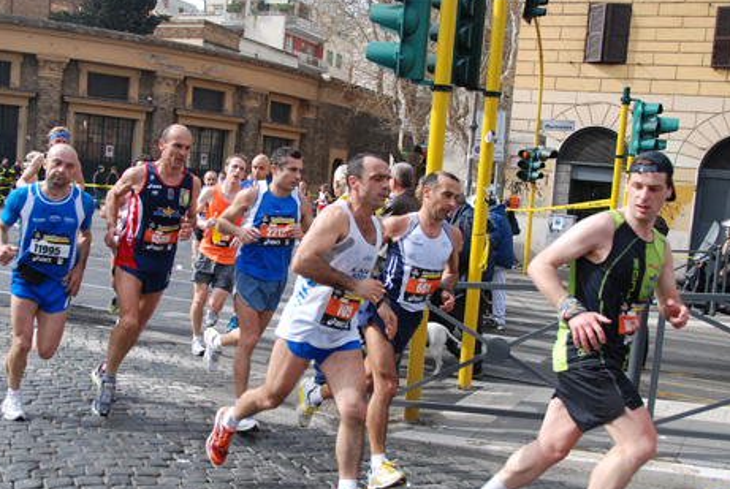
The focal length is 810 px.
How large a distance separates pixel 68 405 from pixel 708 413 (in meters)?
5.19

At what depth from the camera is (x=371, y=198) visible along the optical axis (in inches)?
176

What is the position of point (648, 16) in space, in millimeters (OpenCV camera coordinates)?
(7748, -6234, 22536)

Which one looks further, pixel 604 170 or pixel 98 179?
pixel 98 179

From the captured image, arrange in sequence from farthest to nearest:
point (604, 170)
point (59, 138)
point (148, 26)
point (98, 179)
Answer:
point (148, 26) → point (98, 179) → point (604, 170) → point (59, 138)

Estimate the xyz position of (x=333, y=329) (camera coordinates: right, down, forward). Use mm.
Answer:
(-174, 468, 4443)

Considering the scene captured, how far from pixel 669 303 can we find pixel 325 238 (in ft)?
5.84

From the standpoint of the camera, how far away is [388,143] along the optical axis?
5391cm

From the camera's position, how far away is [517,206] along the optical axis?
75.0 feet

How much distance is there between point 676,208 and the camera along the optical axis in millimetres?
22623

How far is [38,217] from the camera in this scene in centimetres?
560

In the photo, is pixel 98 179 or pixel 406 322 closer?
pixel 406 322

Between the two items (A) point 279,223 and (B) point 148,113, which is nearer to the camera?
(A) point 279,223

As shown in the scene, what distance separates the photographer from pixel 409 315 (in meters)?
5.37

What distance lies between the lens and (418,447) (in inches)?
230

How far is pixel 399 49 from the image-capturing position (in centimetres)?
647

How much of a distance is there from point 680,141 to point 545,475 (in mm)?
19193

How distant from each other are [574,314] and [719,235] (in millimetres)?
13830

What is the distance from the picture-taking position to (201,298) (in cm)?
830

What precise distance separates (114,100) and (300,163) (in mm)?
34584

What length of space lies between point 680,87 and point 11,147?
1116 inches

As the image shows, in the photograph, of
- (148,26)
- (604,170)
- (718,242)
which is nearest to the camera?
(718,242)

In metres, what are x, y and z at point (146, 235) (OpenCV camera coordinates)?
(-1.58, -0.07, 5.85)
